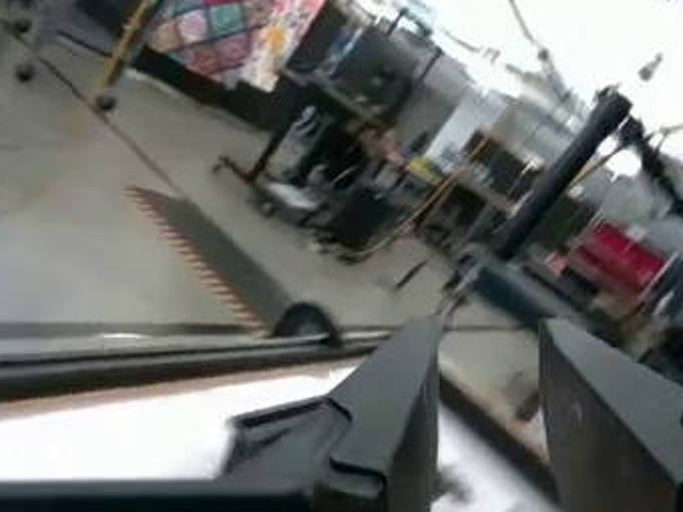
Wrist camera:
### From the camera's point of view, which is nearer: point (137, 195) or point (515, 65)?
point (137, 195)

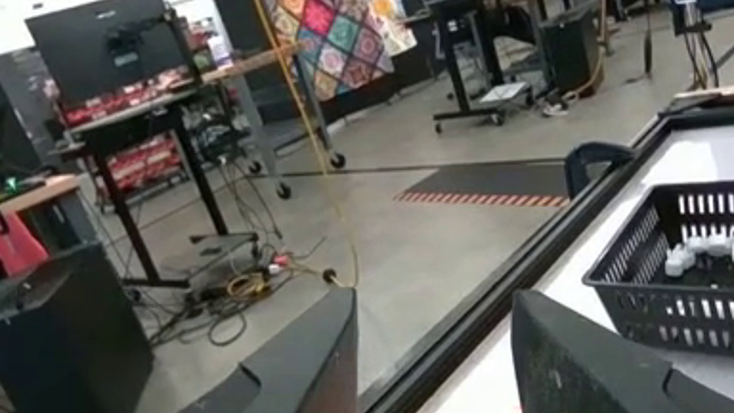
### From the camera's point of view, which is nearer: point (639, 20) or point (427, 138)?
point (427, 138)

